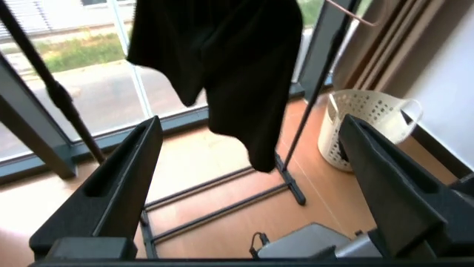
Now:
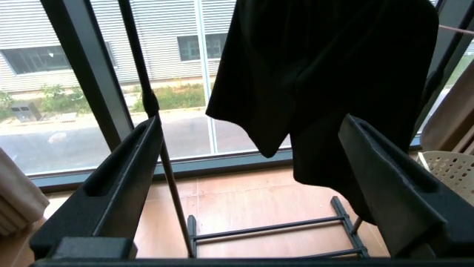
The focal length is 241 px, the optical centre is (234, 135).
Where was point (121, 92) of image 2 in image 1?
[1, 54]
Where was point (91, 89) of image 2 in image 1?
out of view
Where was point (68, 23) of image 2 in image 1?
out of view
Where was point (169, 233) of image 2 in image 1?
hidden
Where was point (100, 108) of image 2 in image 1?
out of view
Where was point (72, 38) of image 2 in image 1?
out of view
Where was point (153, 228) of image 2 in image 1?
hidden
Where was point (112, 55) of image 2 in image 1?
out of view
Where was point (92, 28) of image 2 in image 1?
out of view
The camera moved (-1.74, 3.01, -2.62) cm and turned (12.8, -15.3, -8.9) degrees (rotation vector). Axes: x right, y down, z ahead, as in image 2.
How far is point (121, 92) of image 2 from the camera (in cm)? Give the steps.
Match in image 1: (1, 54)
Lens distortion: small
Corrected for the turn = (1, 54) rotated by (-12.8, 15.3, 8.9) degrees = (117, 97)
Shift in y = 97 - 92 = 5 px, too small to triangulate
Depth by eye ≈ 130.6 cm
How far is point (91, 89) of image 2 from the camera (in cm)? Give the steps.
Match in image 1: out of view, so can't triangulate
Depth by eye ≈ 106.7 cm
